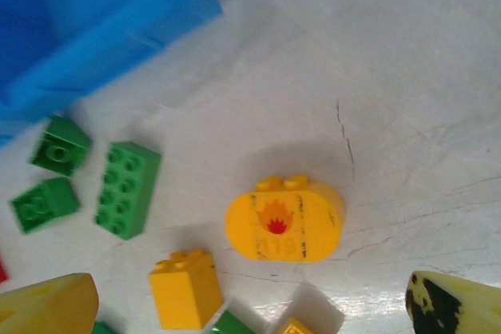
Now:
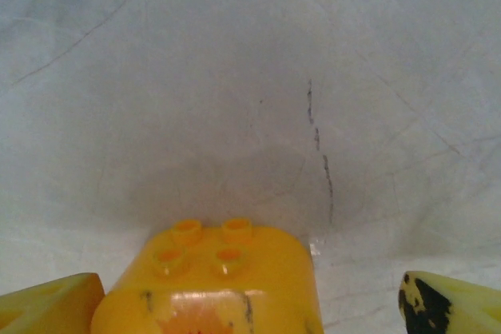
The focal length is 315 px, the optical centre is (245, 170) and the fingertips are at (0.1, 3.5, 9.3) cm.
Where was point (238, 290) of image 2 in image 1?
[296, 193]
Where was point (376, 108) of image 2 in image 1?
[374, 112]
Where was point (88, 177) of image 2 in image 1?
[223, 155]
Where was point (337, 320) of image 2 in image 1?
[362, 246]
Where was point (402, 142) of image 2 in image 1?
[390, 130]
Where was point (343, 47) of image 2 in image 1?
[353, 83]
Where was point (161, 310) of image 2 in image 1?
[258, 205]
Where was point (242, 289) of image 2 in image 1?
[298, 192]
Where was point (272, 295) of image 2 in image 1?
[313, 195]
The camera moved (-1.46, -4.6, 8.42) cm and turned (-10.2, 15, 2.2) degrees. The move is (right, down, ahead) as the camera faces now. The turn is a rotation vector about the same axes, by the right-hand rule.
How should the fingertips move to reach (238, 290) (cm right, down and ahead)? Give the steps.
Match in image 1: (296, 193)
Lens distortion: small
Without the rotation = (296, 193) rotated by (10.2, -15, -2.2) degrees = (213, 136)
Parallax in y = 136 - 290 = -154 px
Pixels from centre = 136 - 170 = -34 px
Depth = (focal length * move down - pixels from centre * move ahead) / parallax = (315 * (-4.6) - (-34) * 8.42) / (-154) = (-1449 - (-286.28)) / (-154) = -1162.72 / (-154) = 7.6 cm
Right of the camera = (x - centre x) * depth / focal length = (238 - 245) * 7.6 / 315 = -0.2 cm
Down from the camera = (y - centre y) * depth / focal length = (290 - 170) * 7.6 / 315 = 2.9 cm
Offset = (right, down, depth) - fingertips = (-0.2, 2.9, 7.6) - (0.1, 3.5, 9.3) = (-0.3, -0.6, -1.7) cm
If I closed now, would that point be between the fingertips? maybe
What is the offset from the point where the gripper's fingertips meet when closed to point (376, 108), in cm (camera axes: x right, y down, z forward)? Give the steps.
Match in image 1: (374, 112)
Lens distortion: small
Without the rotation = (374, 112) rotated by (10.2, -15, -2.2) degrees = (286, 54)
Parallax in x = 286 - 376 = -90 px
Pixels from centre = 286 - 245 = 41 px
Depth = (focal length * move right - pixels from centre * move ahead) / parallax = (315 * (-1.46) - 41 * 8.42) / (-90) = (-459.9 - 345.22) / (-90) = -805.12 / (-90) = 8.9 cm
Right of the camera = (x - centre x) * depth / focal length = (376 - 245) * 8.9 / 315 = 3.7 cm
Down from the camera = (y - centre y) * depth / focal length = (108 - 170) * 8.9 / 315 = -1.8 cm
Offset = (right, down, depth) - fingertips = (3.7, -1.8, 8.9) - (0.1, 3.5, 9.3) = (3.6, -5.3, -0.4) cm
If I closed now, would that point be between the fingertips? no
